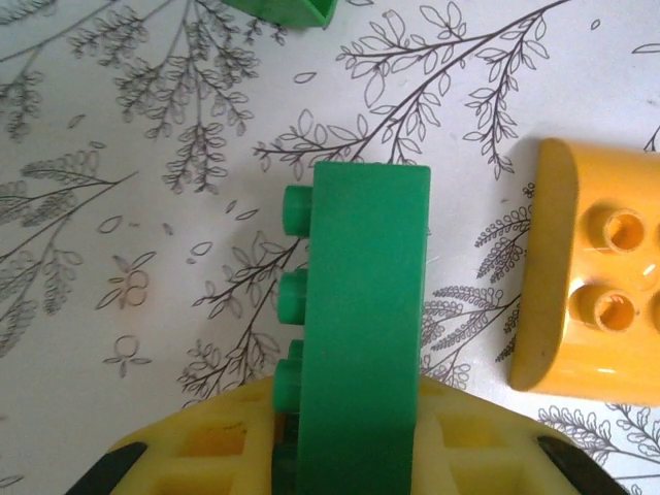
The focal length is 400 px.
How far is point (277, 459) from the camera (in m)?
0.07
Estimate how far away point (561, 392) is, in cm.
9.1
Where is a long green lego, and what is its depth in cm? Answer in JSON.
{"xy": [363, 216], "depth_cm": 6.7}
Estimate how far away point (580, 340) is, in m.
0.08
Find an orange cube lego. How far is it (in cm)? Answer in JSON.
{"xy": [588, 342], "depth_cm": 8.3}
